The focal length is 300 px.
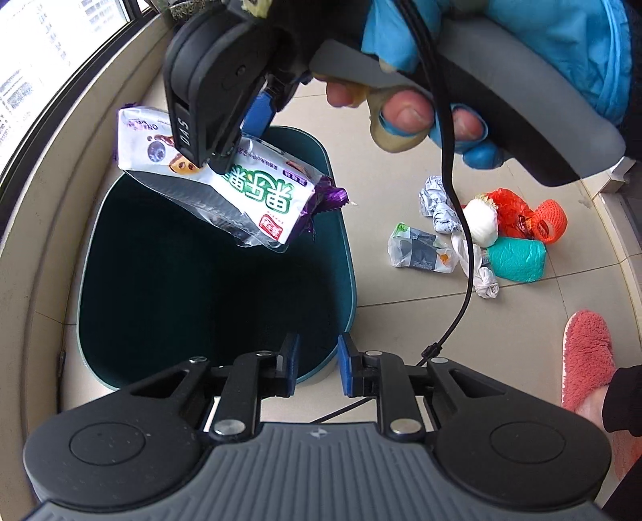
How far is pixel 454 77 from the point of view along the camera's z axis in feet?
0.286

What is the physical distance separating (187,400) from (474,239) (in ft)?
1.748

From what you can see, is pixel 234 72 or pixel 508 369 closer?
pixel 234 72

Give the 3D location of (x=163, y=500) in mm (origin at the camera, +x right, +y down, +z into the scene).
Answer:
(-29, 41, 35)

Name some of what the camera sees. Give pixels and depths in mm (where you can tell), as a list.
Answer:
- open dark-green bin (345,257)
- white-and-purple snack wrapper (225,182): 198 mm

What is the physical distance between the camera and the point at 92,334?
0.663 feet

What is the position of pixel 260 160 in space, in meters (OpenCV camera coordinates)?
(-0.042, -0.073, 0.182)

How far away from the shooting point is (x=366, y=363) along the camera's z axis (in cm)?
10.7

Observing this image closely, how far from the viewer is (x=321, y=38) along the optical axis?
10.3 centimetres

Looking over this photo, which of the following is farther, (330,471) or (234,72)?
(234,72)

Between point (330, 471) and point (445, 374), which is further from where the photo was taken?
point (445, 374)

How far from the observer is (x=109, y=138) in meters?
0.661

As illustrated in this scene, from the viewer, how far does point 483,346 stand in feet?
1.426

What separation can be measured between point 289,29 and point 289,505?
0.150 m

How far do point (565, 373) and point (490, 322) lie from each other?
0.193 metres

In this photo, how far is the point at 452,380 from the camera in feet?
0.265

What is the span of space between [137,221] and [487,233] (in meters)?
0.535

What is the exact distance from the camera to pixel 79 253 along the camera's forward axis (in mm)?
552
